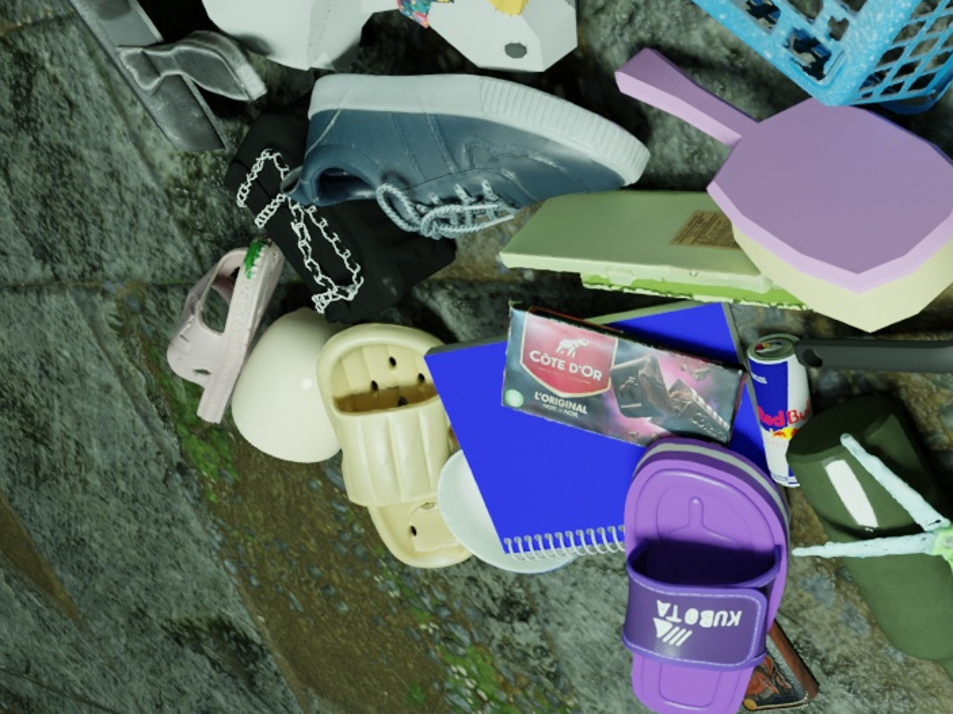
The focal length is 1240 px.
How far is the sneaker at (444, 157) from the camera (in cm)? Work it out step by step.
Edges: (304, 157), (648, 157)
Real size parallel to the image plane ≈ 20.4 cm
Size in pixels = 648 - 304 = 344 px
Depth = focal length · real size / size in pixels = 1240 · 20.4 / 344 = 73.5 cm
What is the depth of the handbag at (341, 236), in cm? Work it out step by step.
Edges: (238, 145), (405, 295)
Real size parallel to the image plane ≈ 15.6 cm
Size in pixels = √((405 - 238)² + (295 - 145)²) = 224 px
Depth = focal length · real size / size in pixels = 1240 · 15.6 / 224 = 86.4 cm
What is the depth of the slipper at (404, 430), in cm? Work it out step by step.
Edges: (373, 323), (408, 565)
Real size parallel to the image plane ≈ 18.9 cm
Size in pixels = √((408 - 373)² + (565 - 323)²) = 245 px
Depth = focal length · real size / size in pixels = 1240 · 18.9 / 245 = 95.7 cm
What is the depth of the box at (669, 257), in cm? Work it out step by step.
Edges: (498, 257), (772, 281)
Real size parallel to the image plane ≈ 16.0 cm
Size in pixels = √((772 - 498)² + (281 - 257)²) = 275 px
Depth = focal length · real size / size in pixels = 1240 · 16.0 / 275 = 72.1 cm
